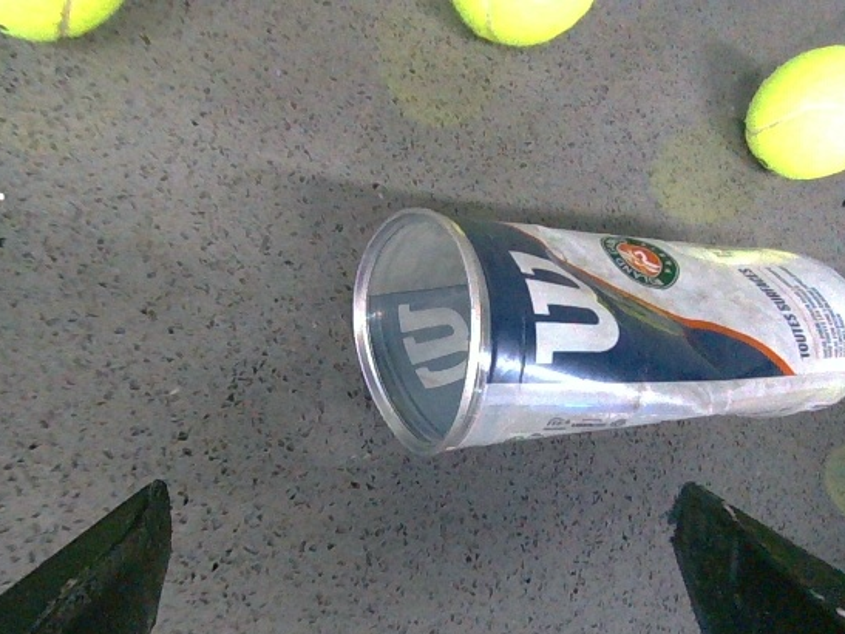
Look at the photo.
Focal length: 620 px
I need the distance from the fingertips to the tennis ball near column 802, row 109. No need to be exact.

0.35 meters

